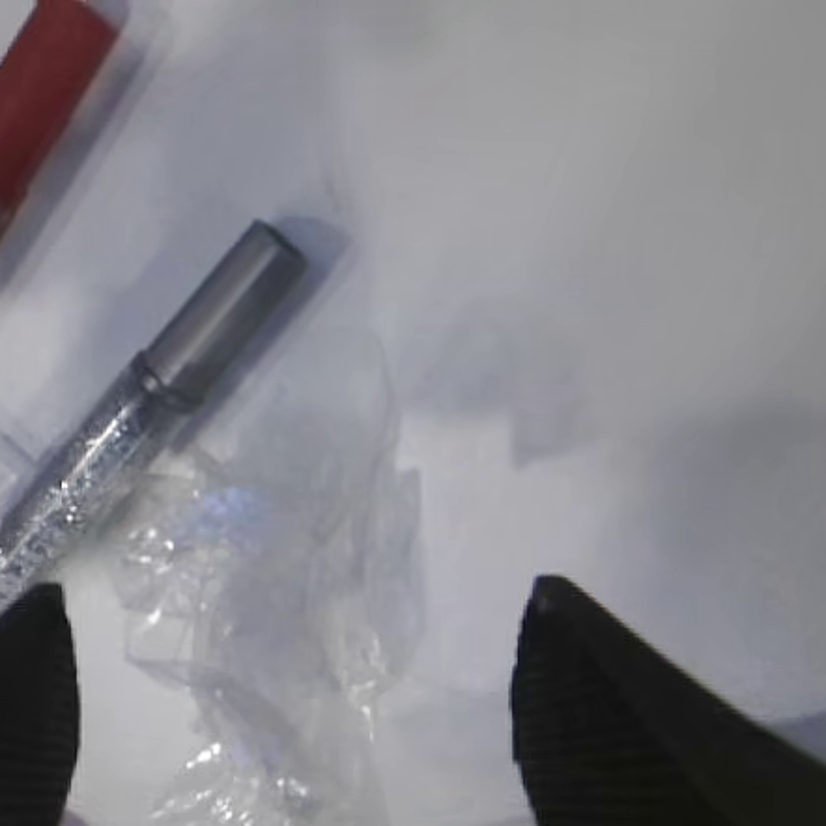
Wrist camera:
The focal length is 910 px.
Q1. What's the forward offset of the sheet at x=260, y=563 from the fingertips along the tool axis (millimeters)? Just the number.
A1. 46

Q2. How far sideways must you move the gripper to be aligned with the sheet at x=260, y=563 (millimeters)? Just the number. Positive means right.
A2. -5

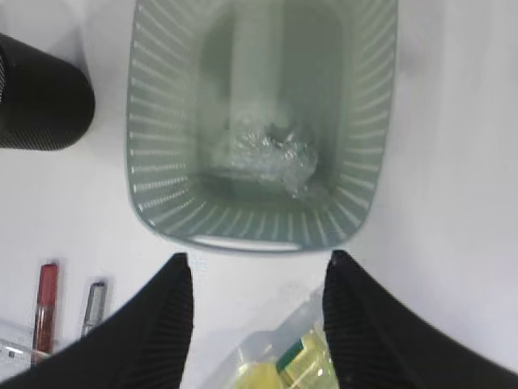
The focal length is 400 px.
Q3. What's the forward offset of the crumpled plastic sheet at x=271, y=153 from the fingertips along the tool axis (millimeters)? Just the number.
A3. 160

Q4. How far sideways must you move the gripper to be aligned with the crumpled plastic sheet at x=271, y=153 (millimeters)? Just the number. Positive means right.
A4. 13

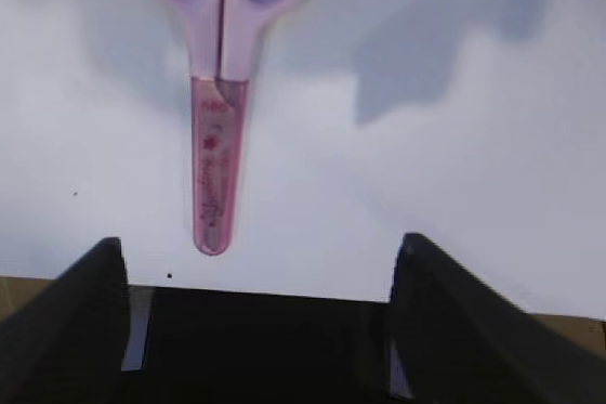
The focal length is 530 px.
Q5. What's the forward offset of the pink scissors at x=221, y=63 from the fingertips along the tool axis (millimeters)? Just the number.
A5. 61

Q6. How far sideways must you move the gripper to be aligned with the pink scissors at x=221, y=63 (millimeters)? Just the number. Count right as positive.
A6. -10

